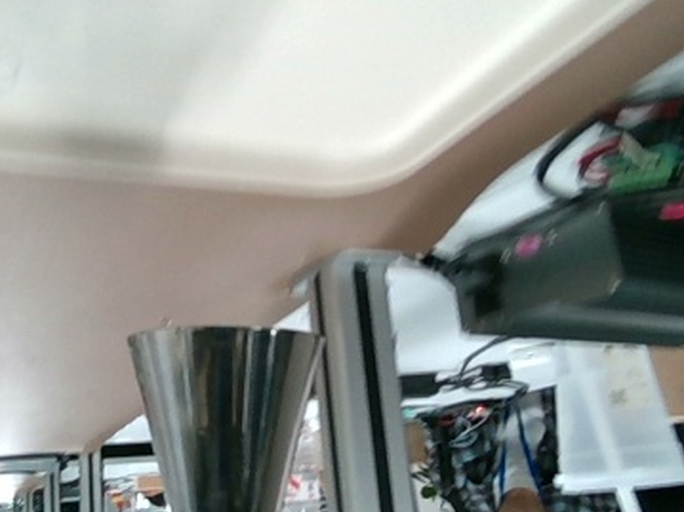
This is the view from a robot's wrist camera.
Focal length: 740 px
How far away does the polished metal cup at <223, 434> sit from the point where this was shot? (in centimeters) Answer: ~14 centimeters
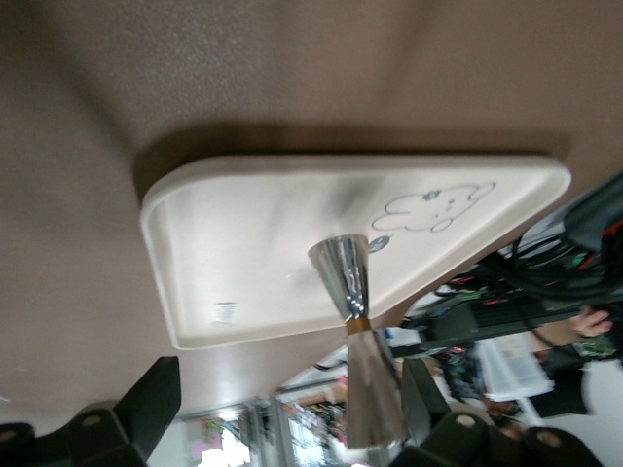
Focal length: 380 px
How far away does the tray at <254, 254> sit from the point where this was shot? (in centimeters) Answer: ~23 centimeters
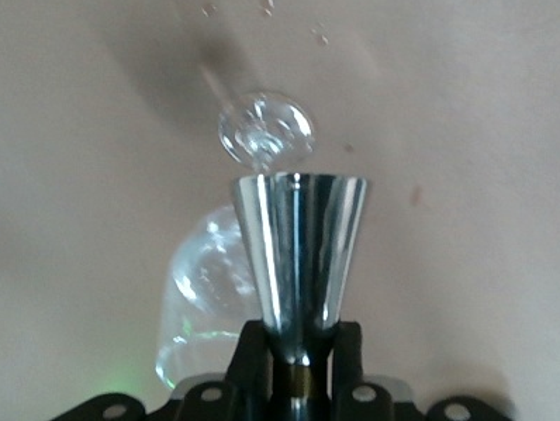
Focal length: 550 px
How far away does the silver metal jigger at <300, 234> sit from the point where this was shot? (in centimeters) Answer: ~16 centimeters
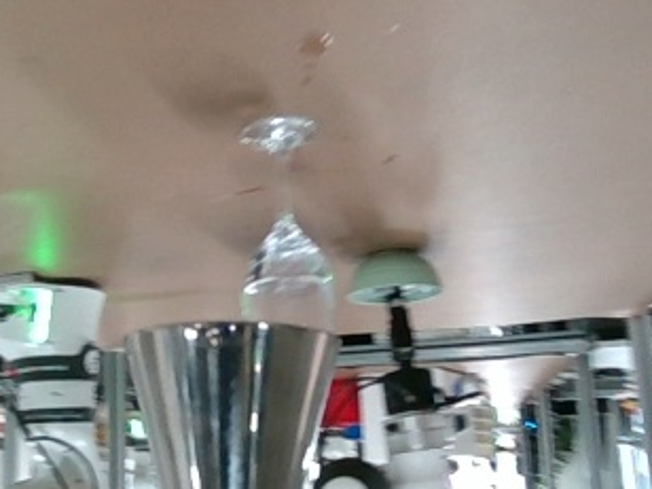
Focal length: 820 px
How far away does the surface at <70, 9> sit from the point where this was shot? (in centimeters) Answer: ~51 centimeters
